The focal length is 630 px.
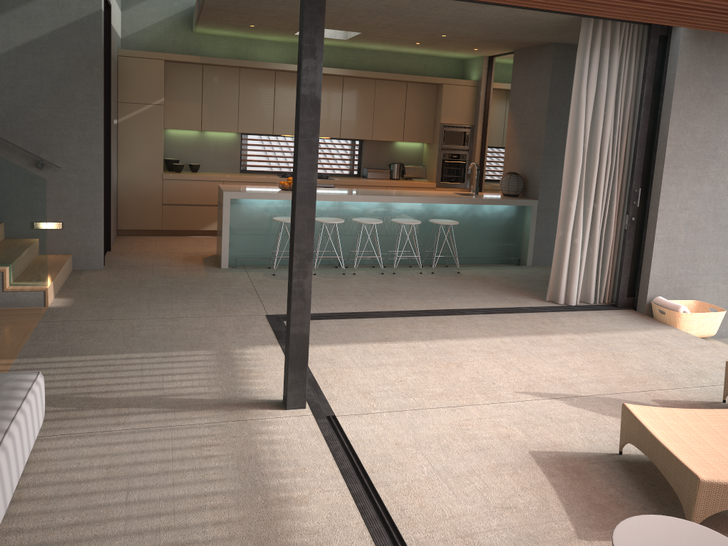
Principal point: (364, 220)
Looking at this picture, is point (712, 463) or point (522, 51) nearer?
point (712, 463)

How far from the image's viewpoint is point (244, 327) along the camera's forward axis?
5.27 meters

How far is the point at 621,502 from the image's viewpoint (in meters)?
3.07

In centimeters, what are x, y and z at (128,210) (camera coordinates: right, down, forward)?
(-331, -13, 884)

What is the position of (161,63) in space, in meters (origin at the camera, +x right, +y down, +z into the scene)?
(-2.80, -2.16, 8.67)

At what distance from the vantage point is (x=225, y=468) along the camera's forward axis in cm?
313

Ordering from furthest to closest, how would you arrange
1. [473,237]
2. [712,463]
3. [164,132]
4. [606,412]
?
[164,132]
[473,237]
[606,412]
[712,463]

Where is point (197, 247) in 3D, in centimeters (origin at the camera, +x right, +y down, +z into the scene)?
(-223, 37, 839)

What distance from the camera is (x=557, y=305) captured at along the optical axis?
259 inches

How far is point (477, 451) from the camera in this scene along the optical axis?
3479 millimetres

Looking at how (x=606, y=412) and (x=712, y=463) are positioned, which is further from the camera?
(x=606, y=412)

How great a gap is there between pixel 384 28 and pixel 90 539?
6.59 m

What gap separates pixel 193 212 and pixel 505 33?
195 inches

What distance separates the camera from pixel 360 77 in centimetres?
976

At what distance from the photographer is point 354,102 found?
9.77 meters

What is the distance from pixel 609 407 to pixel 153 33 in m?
7.90

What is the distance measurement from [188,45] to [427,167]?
13.8 ft

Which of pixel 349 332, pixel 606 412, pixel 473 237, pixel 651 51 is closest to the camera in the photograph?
pixel 606 412

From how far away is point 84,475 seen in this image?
2992mm

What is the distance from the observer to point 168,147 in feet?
31.0

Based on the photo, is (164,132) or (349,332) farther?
(164,132)

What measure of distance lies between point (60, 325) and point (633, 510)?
169 inches

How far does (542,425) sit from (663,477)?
723 mm
